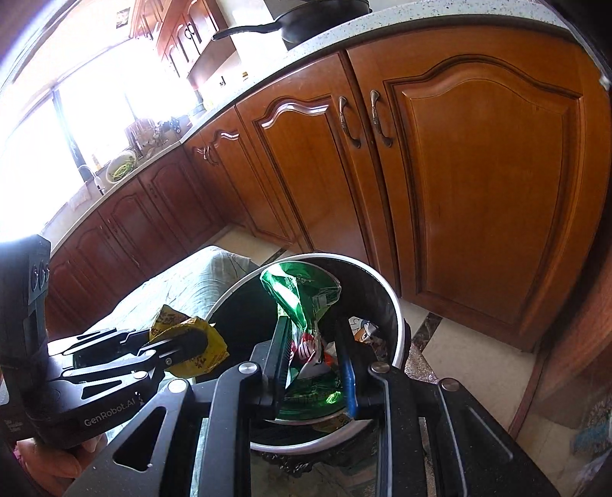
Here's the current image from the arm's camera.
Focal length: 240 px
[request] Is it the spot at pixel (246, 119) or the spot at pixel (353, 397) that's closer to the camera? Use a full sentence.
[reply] Looking at the spot at pixel (246, 119) and the spot at pixel (353, 397), what sits nearer the lens is the spot at pixel (353, 397).
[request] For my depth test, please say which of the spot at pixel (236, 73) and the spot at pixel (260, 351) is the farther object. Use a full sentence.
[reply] Of the spot at pixel (236, 73) and the spot at pixel (260, 351), the more distant from the viewpoint is the spot at pixel (236, 73).
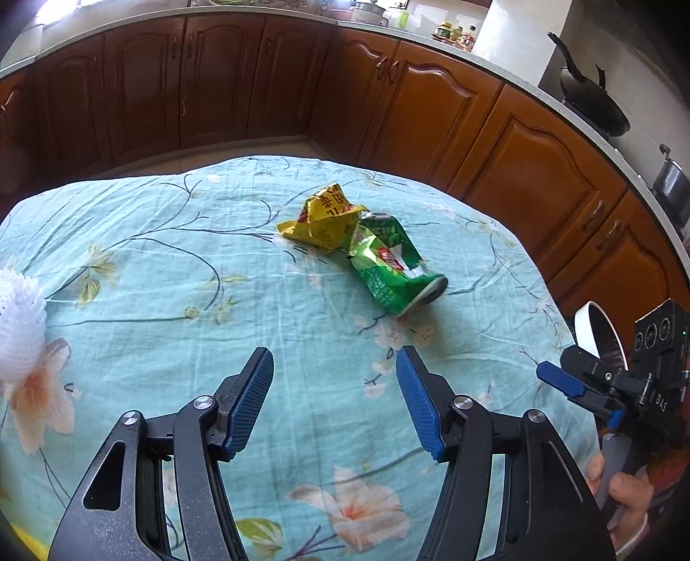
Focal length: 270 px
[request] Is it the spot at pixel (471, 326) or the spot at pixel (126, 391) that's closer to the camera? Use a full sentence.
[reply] Looking at the spot at pixel (471, 326) and the spot at pixel (126, 391), what sits nearer the lens is the spot at pixel (126, 391).
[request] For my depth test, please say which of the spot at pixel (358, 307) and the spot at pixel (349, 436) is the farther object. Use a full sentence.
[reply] Of the spot at pixel (358, 307) and the spot at pixel (349, 436), the more distant from the viewpoint is the spot at pixel (358, 307).
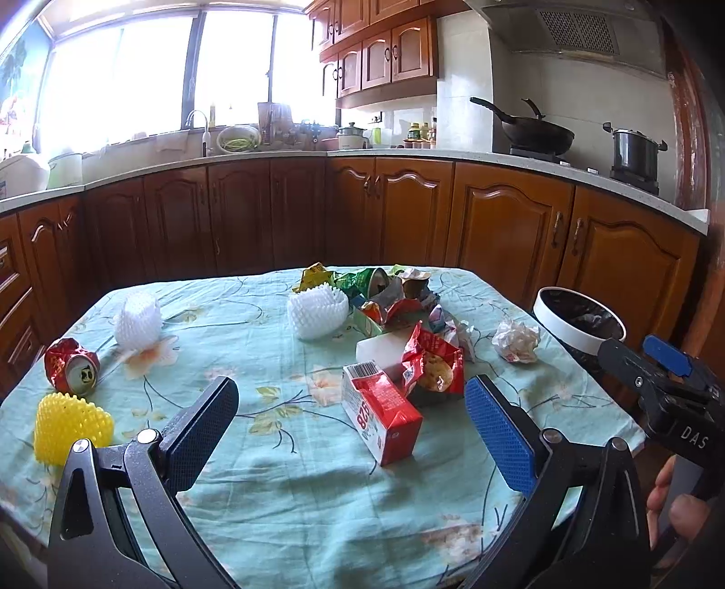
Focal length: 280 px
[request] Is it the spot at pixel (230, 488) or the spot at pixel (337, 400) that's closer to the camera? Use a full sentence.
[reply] Looking at the spot at pixel (230, 488) and the spot at pixel (337, 400), what sits nearer the lens is the spot at pixel (230, 488).
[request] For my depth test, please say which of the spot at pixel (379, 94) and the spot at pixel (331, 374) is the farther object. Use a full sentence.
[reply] Of the spot at pixel (379, 94) and the spot at pixel (331, 374), the more distant from the viewpoint is the spot at pixel (379, 94).
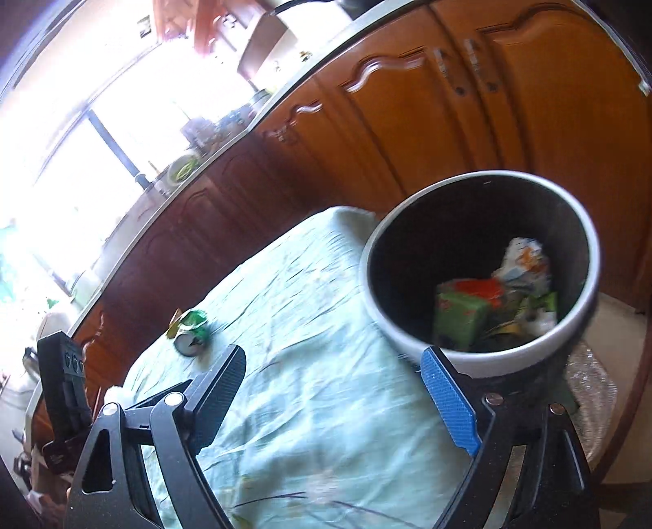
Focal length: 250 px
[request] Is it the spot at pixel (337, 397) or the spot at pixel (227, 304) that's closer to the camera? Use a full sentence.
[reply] Looking at the spot at pixel (337, 397) and the spot at pixel (227, 304), what sits nearer the lens is the spot at pixel (337, 397).
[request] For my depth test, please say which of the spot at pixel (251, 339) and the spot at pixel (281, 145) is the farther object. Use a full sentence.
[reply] Of the spot at pixel (251, 339) and the spot at pixel (281, 145), the more distant from the viewpoint is the spot at pixel (281, 145).
